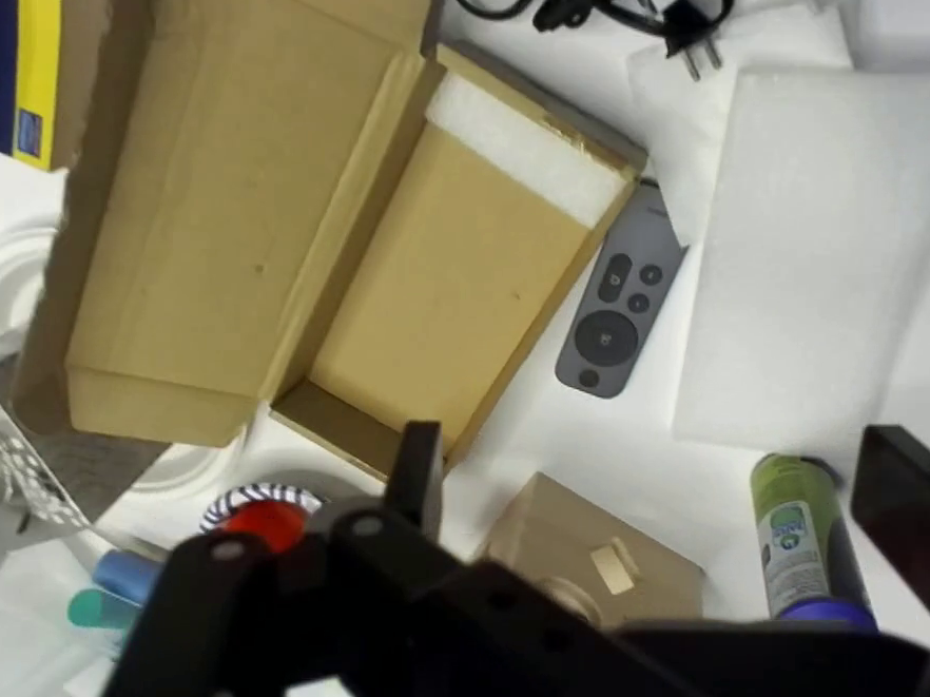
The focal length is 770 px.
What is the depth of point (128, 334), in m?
0.45
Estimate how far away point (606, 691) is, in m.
0.07
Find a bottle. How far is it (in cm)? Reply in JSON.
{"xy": [799, 549], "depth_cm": 41.6}
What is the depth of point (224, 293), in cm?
44.3
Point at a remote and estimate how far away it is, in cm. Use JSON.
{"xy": [615, 305], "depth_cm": 46.5}
